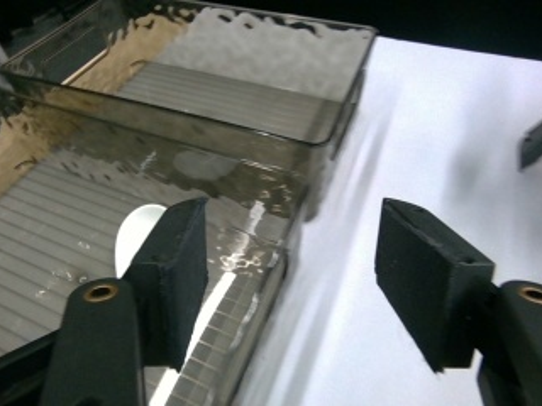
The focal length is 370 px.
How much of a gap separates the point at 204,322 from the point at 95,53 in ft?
0.948

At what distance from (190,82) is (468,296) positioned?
368 millimetres

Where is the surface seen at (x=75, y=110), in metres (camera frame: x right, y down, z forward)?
(-0.129, -0.061, 0.238)

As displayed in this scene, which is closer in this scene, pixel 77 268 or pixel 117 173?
pixel 77 268

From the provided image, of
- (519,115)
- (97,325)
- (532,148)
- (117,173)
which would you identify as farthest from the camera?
(519,115)

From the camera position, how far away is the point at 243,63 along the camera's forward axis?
1.208ft

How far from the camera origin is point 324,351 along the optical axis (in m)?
0.214

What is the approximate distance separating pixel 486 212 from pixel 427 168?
55 millimetres

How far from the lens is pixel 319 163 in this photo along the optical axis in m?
0.225

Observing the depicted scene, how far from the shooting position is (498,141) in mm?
321

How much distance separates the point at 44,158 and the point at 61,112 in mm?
82

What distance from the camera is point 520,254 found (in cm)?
25.3

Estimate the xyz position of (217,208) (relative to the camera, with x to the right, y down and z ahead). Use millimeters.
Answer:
(-38, 4, 258)

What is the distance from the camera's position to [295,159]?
22.3 cm

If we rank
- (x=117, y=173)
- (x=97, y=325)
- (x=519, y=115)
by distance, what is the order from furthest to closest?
(x=519, y=115) → (x=117, y=173) → (x=97, y=325)

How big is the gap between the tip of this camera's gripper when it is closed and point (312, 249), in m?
0.146

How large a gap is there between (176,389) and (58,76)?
287 millimetres

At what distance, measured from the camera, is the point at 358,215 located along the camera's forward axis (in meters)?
0.274

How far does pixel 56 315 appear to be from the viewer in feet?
0.746

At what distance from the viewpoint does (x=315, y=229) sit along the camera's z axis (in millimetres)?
266

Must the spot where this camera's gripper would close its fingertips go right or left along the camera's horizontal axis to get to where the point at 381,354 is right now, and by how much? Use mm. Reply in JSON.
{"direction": "right", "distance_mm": 57}

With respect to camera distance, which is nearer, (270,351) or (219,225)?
(270,351)

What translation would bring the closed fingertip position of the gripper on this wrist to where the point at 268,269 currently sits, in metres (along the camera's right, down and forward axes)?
(-0.008, 0.022, 0.048)

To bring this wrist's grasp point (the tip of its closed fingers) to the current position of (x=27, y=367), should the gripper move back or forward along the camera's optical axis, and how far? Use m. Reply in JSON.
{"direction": "back", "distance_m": 0.053}

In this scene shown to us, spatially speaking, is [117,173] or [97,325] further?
[117,173]

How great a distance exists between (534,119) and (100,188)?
1.263 feet

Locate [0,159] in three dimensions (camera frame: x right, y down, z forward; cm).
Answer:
(-21.8, -3.5, 28.8)
